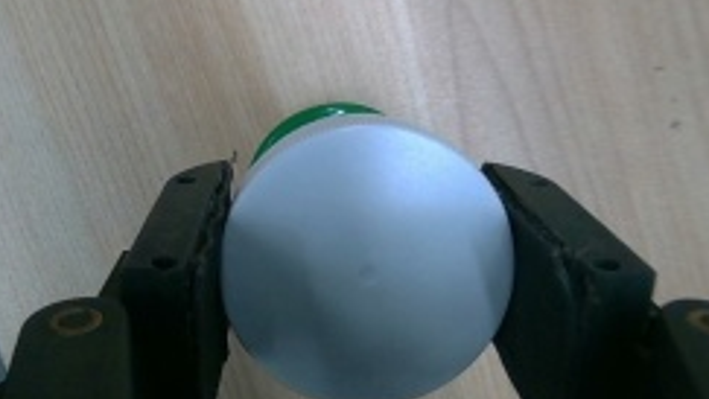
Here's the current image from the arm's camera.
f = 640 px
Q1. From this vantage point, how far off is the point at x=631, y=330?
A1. 7.5cm

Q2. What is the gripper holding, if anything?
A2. A round object with a pale grey top

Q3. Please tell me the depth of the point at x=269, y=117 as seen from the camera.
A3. 14.8cm

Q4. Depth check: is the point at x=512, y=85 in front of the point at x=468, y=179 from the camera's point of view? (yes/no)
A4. No

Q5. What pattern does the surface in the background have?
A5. It has a light wood grain with fine streaks running along it.

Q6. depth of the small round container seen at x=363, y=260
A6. 8.5cm

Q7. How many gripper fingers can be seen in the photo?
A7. Two

